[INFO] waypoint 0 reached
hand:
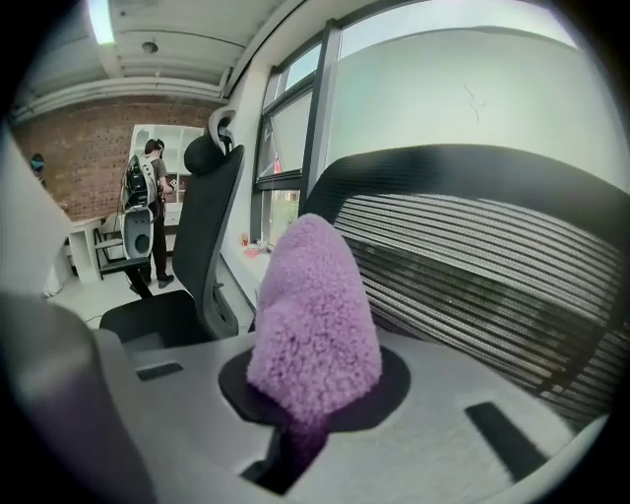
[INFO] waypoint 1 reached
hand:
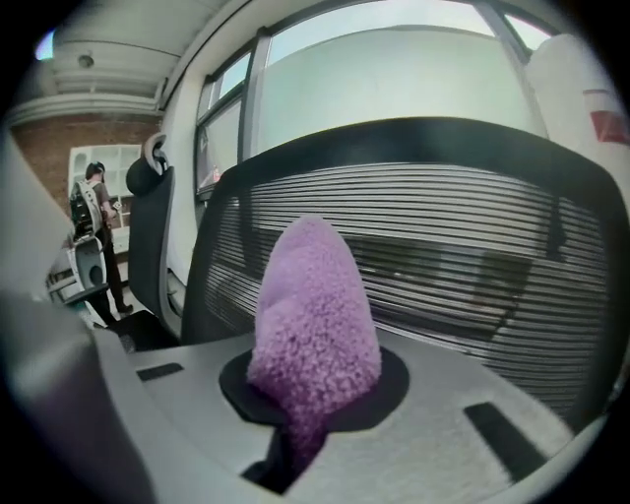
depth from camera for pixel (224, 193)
~19.4cm.
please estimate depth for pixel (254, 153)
~88.3cm.
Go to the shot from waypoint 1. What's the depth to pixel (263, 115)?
~80.7cm.
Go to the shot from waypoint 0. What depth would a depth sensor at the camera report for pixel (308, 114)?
~98.0cm.
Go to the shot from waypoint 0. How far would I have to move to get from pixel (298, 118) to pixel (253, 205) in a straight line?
~103.1cm.
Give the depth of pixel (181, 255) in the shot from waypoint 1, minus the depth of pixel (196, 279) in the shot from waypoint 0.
96.6cm.
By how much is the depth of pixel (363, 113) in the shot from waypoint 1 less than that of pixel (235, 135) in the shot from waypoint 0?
69.4cm.
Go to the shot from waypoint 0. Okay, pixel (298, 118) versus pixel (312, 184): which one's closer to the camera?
Pixel (312, 184).
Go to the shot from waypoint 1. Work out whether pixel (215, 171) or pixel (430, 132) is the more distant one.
Pixel (215, 171).
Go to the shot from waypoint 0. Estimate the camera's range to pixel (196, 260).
~34.5cm.
